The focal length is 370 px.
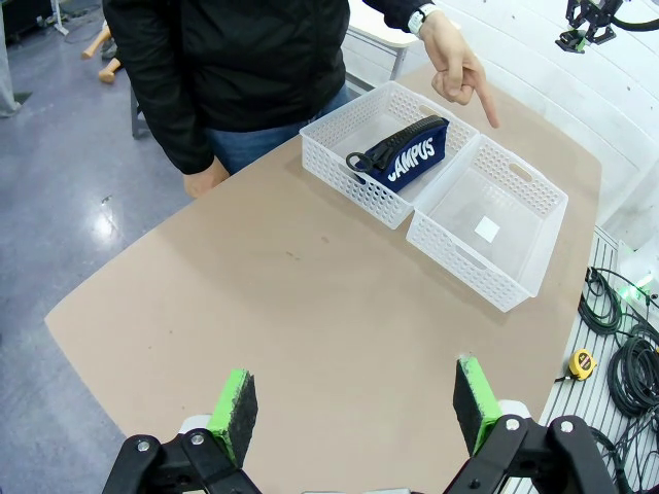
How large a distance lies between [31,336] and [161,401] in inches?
50.33

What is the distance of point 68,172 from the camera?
1.609m

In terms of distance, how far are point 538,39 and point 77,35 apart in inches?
142.90

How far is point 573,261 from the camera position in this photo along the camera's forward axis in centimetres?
60.8

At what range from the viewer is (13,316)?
1154 millimetres

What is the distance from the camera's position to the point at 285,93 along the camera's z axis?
598 mm

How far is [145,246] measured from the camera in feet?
1.569

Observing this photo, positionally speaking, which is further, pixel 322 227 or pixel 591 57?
pixel 591 57

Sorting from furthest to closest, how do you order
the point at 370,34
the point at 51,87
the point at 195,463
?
1. the point at 51,87
2. the point at 370,34
3. the point at 195,463

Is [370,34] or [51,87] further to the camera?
[51,87]

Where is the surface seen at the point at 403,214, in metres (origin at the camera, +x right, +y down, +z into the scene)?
(0.108, -0.054, 0.533)

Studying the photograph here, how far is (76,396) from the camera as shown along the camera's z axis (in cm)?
106.9

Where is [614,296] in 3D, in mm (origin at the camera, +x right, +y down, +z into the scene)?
(735, 116, 755)

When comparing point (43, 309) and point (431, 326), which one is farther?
point (43, 309)

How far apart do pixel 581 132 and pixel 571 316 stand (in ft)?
5.255

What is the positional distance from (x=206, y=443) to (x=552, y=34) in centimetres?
206.5

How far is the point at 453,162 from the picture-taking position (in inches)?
22.52

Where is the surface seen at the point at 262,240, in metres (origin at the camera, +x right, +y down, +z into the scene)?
(-0.093, -0.016, 0.517)

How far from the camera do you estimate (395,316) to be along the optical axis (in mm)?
485

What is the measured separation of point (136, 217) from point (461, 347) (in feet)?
5.011

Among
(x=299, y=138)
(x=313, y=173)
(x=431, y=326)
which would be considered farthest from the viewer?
(x=299, y=138)

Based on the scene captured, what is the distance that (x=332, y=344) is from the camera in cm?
44.8

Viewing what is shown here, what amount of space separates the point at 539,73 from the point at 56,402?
263.5cm
